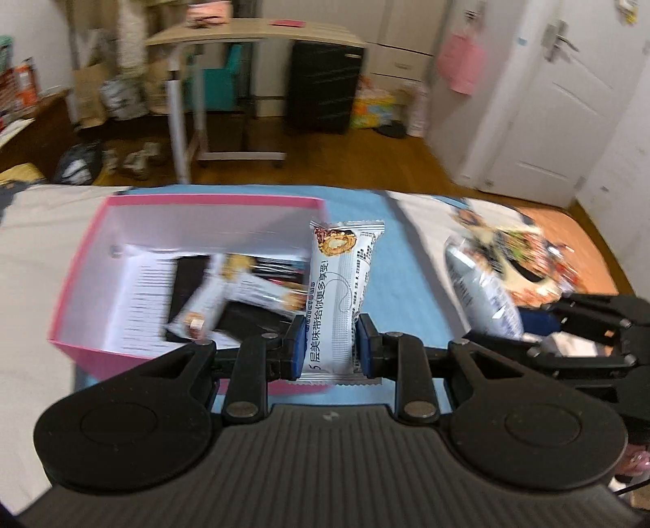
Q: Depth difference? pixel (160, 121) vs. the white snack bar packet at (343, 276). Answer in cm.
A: Compared with the white snack bar packet at (343, 276), pixel (160, 121) is farther from the lens by 114 cm.
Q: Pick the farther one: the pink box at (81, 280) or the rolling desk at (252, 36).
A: When the pink box at (81, 280) and the rolling desk at (252, 36) are compared by camera distance, the farther is the rolling desk.
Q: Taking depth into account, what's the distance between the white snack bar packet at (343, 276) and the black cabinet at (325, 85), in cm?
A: The Euclidean distance from the white snack bar packet at (343, 276) to the black cabinet at (325, 85) measures 141 cm.
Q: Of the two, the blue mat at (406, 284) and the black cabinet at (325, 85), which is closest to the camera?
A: Depth-wise, of the blue mat at (406, 284) and the black cabinet at (325, 85), the nearer is the blue mat.
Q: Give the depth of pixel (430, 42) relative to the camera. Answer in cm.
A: The picture puts pixel (430, 42) at a depth of 138 cm.
